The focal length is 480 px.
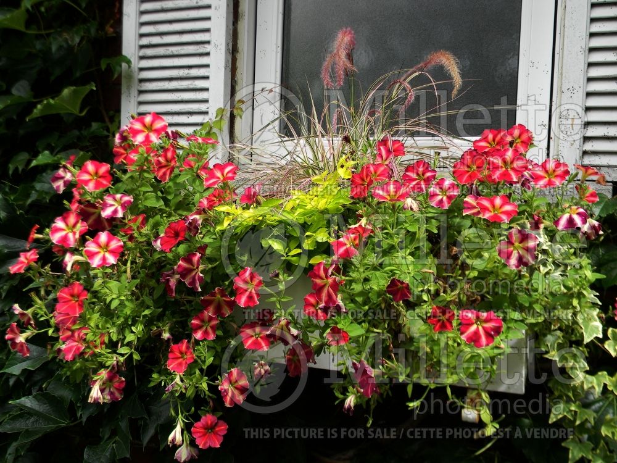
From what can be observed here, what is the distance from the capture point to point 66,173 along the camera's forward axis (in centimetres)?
118

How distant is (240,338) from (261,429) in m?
0.42

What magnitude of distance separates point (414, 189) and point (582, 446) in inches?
24.4

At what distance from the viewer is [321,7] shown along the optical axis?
1731mm

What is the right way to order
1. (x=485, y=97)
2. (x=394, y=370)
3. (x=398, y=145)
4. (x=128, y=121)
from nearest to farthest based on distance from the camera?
(x=394, y=370) < (x=398, y=145) < (x=485, y=97) < (x=128, y=121)

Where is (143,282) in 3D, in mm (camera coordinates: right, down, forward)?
(-395, 122, 1150)

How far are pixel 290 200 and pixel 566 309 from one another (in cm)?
60

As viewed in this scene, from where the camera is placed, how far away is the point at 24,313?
3.68ft

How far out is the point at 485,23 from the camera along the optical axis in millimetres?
1523

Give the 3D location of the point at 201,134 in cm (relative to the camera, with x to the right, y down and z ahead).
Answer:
(-31, -28, 140)

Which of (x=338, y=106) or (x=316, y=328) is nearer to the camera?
(x=316, y=328)

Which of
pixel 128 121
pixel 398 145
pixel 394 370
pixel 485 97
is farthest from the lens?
pixel 128 121

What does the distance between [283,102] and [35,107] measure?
0.97 meters

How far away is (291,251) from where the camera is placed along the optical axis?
3.32ft

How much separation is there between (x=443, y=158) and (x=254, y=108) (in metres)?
0.73

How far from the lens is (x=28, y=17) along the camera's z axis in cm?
183

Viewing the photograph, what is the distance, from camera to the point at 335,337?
36.3 inches

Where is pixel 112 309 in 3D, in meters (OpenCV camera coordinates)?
(-0.45, 0.18, 1.09)

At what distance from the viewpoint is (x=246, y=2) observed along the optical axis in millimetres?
1721

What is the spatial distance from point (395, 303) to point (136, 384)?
71cm

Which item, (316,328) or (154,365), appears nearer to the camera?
(316,328)

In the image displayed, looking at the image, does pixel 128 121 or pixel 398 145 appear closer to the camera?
pixel 398 145

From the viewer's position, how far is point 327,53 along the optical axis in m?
1.72
